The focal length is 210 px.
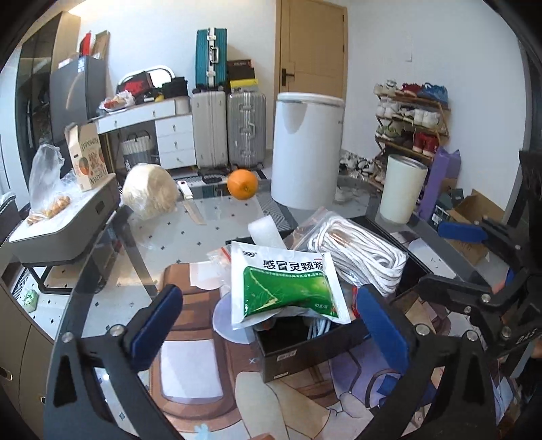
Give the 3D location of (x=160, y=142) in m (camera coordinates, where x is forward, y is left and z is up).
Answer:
(1.581, 0.984, 0.744)

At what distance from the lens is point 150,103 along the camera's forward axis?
53.02 inches

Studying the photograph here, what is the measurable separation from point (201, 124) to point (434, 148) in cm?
187.1

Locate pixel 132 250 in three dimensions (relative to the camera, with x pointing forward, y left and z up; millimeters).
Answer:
(286, 226, -42)

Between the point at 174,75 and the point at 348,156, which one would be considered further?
the point at 348,156

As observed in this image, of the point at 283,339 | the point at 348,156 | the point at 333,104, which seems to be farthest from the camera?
the point at 348,156

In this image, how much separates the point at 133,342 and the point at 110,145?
7.825 ft

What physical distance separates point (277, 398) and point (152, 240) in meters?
0.298

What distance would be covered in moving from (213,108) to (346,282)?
1799 millimetres

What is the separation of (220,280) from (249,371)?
12.2 centimetres

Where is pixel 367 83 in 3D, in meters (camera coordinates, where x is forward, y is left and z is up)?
(1.728, -1.081, 1.567)

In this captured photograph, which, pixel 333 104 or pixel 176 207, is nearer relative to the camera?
pixel 333 104

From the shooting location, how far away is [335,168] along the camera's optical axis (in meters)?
0.399

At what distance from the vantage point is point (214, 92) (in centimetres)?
145.6

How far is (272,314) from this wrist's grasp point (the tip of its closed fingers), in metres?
0.023

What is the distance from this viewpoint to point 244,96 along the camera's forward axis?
1.533 metres

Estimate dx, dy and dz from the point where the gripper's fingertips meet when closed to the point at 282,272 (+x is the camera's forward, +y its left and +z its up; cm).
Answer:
(2.0, -0.9, 0.0)

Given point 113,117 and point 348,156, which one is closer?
point 113,117

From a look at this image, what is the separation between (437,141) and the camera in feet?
3.414

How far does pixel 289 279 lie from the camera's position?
5.74 inches

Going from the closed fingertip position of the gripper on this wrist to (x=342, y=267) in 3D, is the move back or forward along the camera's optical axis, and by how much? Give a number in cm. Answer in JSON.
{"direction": "forward", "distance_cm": 5.1}

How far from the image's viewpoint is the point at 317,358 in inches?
5.68

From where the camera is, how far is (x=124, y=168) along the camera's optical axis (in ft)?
5.775

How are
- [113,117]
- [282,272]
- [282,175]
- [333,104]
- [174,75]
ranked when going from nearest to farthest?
1. [282,272]
2. [333,104]
3. [282,175]
4. [113,117]
5. [174,75]

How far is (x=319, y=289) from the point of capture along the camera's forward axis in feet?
0.458

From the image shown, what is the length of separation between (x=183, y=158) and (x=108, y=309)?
1808mm

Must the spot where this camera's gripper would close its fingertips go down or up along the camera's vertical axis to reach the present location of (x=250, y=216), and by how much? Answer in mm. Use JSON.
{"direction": "up", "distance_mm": 50}
